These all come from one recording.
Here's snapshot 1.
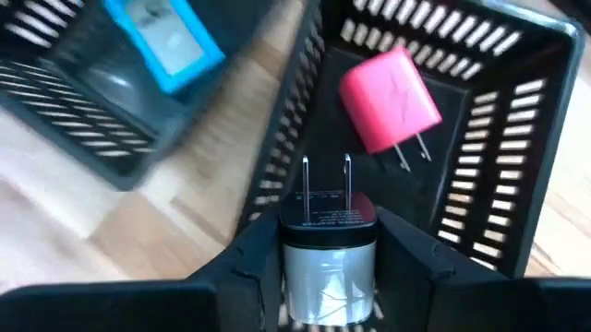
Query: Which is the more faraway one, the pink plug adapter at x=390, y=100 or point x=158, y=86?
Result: Probably point x=158, y=86.
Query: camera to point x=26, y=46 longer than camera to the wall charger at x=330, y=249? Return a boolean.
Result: True
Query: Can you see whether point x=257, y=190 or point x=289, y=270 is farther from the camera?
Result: Point x=257, y=190 is farther.
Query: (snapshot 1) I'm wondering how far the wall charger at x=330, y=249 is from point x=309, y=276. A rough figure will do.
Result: I'd say 10 mm.
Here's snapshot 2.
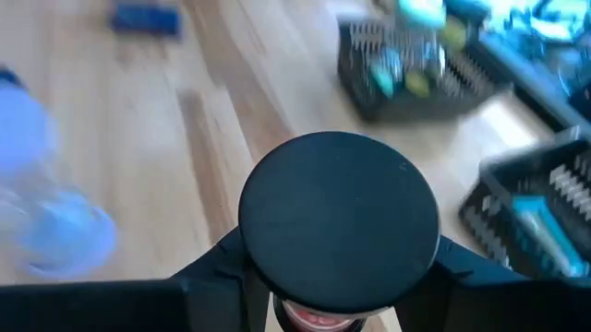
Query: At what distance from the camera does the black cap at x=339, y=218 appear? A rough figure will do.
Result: Looks like 68 mm.
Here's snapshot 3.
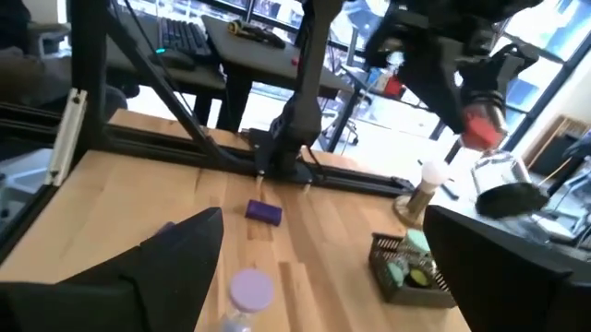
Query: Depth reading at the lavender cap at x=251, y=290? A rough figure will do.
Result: About 281 mm.
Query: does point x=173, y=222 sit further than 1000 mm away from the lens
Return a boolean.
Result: False
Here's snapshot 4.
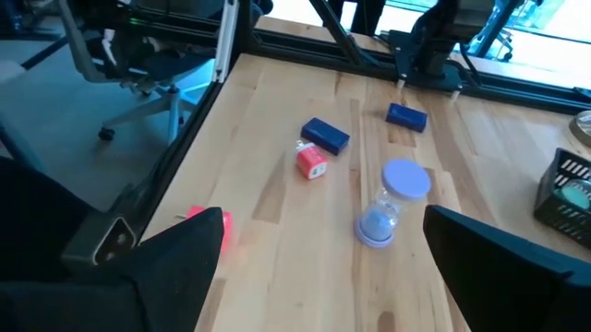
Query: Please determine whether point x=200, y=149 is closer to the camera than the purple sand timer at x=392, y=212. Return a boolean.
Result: False
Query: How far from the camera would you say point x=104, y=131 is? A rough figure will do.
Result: Somewhere near 1454 mm.
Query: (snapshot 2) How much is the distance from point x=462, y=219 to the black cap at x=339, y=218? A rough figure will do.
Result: Around 221 mm.
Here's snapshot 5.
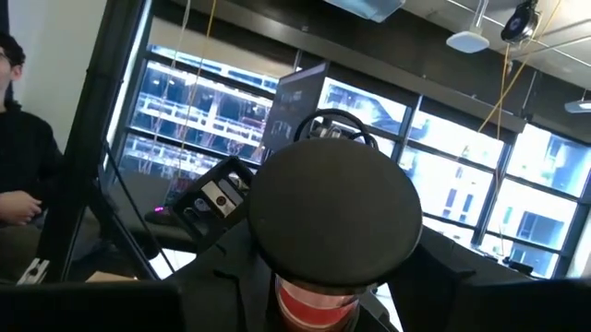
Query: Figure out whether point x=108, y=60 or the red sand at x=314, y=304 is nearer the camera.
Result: The red sand at x=314, y=304 is nearer.
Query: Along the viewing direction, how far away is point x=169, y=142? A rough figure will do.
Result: Its depth is about 3261 mm.
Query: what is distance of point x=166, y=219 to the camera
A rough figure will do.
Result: That's 809 mm.
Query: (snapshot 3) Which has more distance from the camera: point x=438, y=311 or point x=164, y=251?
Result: Point x=438, y=311, it's more distant.
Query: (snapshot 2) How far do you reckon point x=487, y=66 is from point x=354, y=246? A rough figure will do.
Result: Roughly 459 mm in a straight line.
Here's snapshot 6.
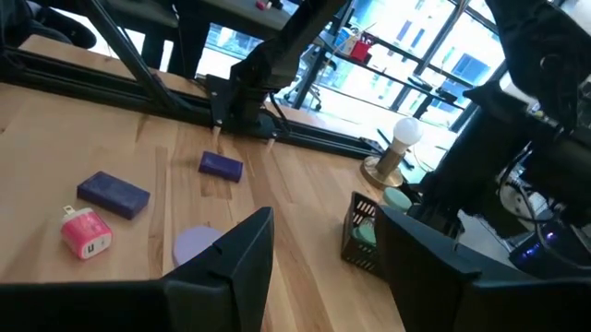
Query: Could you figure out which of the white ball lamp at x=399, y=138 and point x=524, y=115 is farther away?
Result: The white ball lamp at x=399, y=138 is the more distant one.
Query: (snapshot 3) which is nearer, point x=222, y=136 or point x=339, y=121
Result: Point x=222, y=136 is closer.
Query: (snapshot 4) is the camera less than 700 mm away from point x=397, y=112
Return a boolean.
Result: True
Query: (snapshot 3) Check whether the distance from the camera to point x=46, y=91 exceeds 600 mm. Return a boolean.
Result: True
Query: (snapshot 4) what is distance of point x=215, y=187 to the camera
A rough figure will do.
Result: Estimated at 355 mm.
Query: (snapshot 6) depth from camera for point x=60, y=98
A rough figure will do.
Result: I'd estimate 430 mm.
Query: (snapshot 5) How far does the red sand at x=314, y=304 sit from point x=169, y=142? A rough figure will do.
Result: Roughly 3497 mm in a straight line.
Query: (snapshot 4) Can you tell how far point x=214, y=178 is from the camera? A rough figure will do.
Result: Depth: 364 mm.
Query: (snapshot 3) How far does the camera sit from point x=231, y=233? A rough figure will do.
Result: Roughly 471 mm from the viewpoint.
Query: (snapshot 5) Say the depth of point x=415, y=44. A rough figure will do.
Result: Depth: 3437 mm.
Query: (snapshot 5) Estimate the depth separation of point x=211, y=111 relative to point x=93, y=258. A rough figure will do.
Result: My estimate is 2564 mm.
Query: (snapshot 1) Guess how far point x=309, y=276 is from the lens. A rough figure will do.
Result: Estimated at 84 mm.
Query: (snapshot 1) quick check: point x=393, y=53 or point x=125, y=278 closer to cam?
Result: point x=393, y=53
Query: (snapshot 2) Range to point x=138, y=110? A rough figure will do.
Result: 240 mm from the camera.
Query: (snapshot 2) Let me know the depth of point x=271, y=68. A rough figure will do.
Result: It's roughly 311 mm from the lens.
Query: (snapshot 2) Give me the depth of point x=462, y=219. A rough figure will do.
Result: The camera is 247 mm from point x=462, y=219.
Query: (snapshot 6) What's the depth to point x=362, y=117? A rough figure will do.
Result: Approximately 3732 mm.
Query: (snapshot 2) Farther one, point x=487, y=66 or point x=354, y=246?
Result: Point x=487, y=66 is further.
